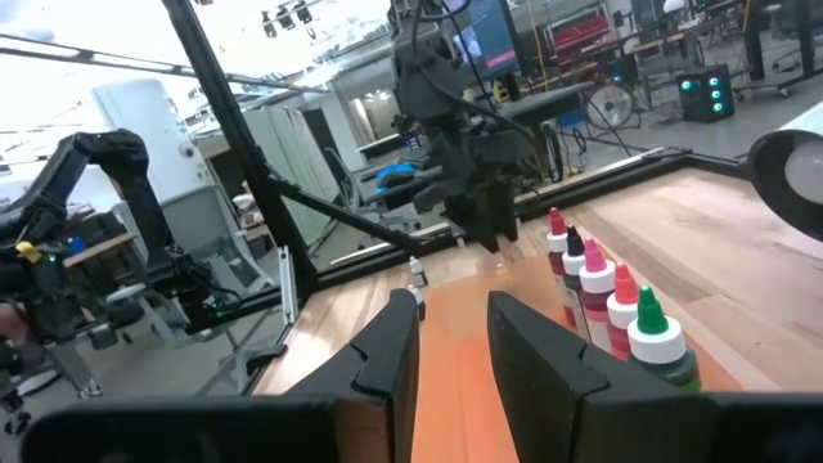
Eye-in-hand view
How would the gripper need to translate, in its own coordinates, for its tips to touch the white cap at pixel [659, 349], in centimetres?
12.0 to the right, 7.9 down, 9.0 forward

How far should the hand move laterally to line up with the red-capped food coloring bottle at pixel [556, 238], in centimetres?
12.4 to the right

How far is the red-capped food coloring bottle at pixel [556, 238] beyond where the jaws currently end, along the gripper axis, in centimetres?
27.5

